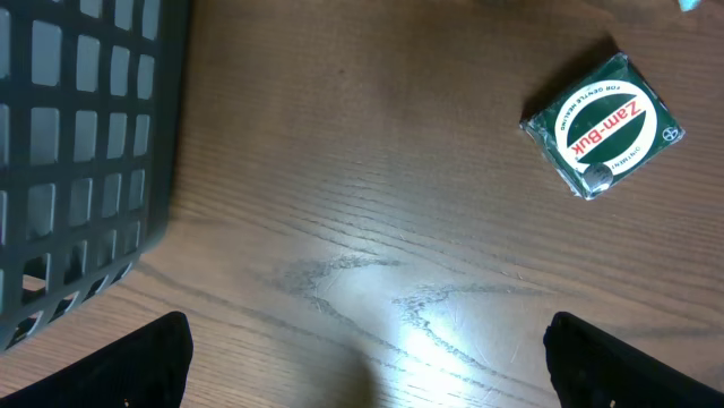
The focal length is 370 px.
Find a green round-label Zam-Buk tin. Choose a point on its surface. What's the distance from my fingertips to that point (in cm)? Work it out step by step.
Where the fingertips would meet: pixel (361, 335), depth ~ 9.5 cm
Green round-label Zam-Buk tin: pixel (606, 126), depth ~ 21.4 cm
Ahead = object depth - fingertip depth = 21.4 - 9.5 = 11.9 cm
Right of the fingertips ~ 14.3 cm
Down from the fingertips ~ -8.0 cm
Total distance = sqrt(ahead**2 + right**2 + down**2) = sqrt(11.9**2 + 14.3**2 + (-8.0)**2) = 20.3 cm
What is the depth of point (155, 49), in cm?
23.1
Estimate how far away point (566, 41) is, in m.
0.232
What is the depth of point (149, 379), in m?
0.080
